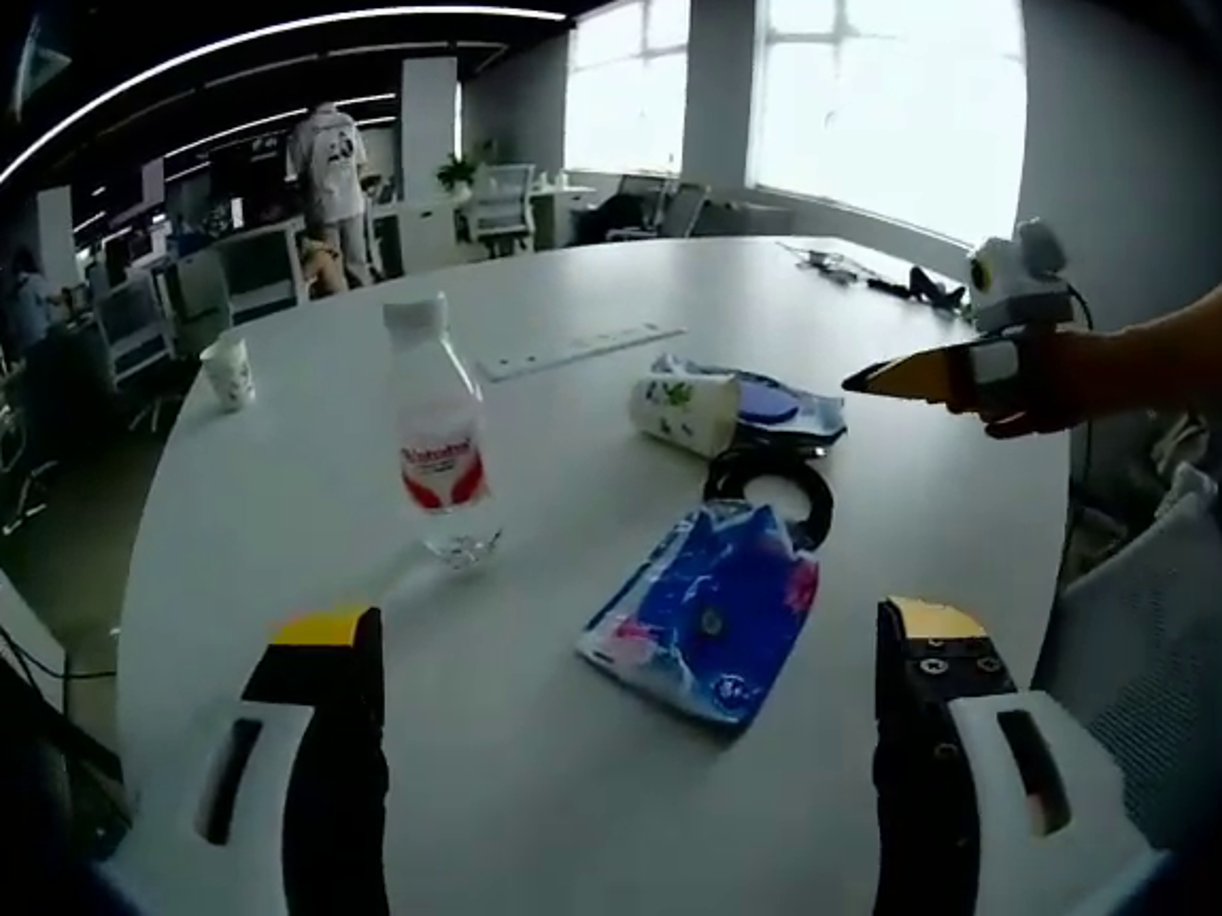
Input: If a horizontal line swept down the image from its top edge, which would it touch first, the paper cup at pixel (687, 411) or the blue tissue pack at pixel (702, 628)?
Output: The paper cup.
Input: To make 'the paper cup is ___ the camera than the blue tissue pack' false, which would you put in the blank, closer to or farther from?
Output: Closer to.
